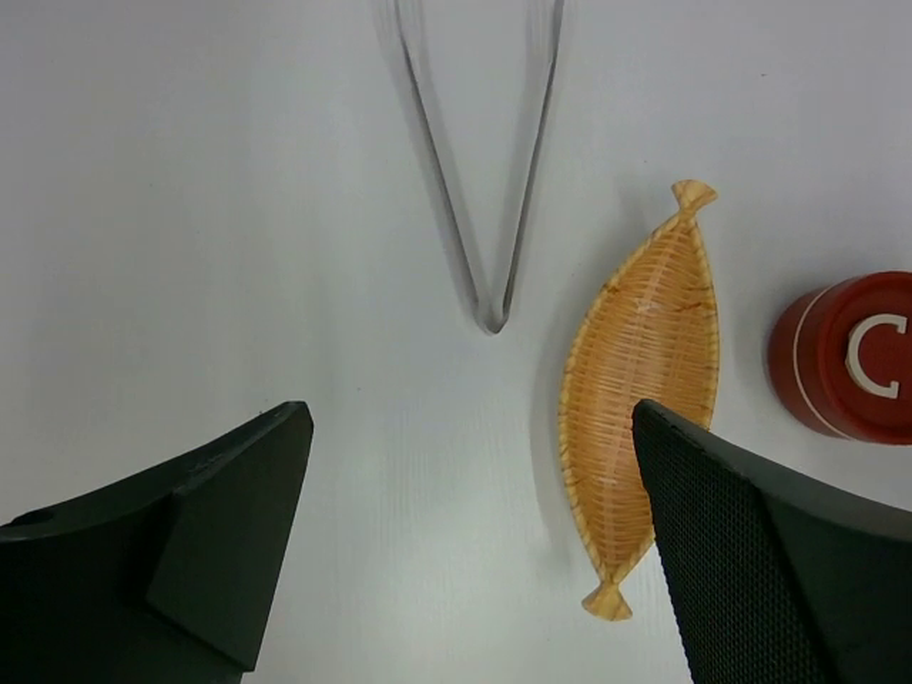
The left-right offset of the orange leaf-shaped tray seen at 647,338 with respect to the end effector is 13.3 centimetres right.
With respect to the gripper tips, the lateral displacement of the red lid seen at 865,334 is 26.4 centimetres right.
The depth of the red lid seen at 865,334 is 36.5 centimetres.
